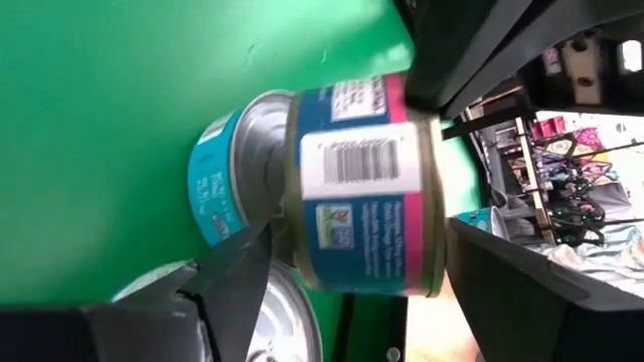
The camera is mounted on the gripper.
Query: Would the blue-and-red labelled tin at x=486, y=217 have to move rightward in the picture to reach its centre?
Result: No
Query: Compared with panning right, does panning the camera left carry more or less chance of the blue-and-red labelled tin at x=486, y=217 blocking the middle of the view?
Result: Less
